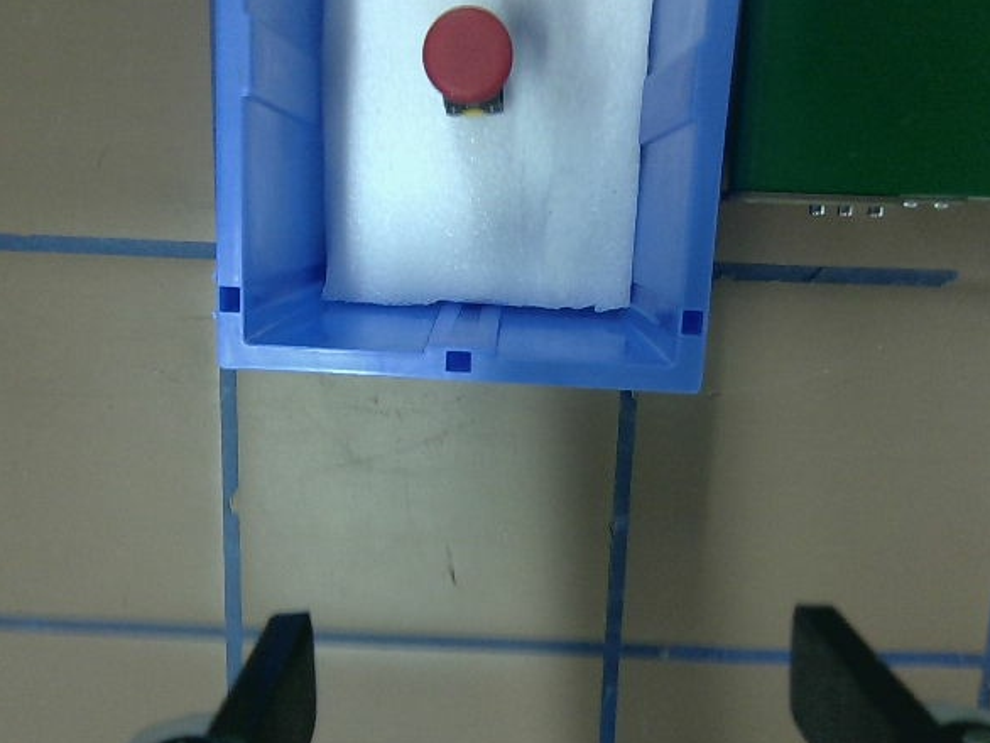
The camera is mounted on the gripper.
What's the hand-relative offset to the red button? Reply in plain English. Approximately 2.1 cm to the left, 16.6 cm up and 18.8 cm forward.
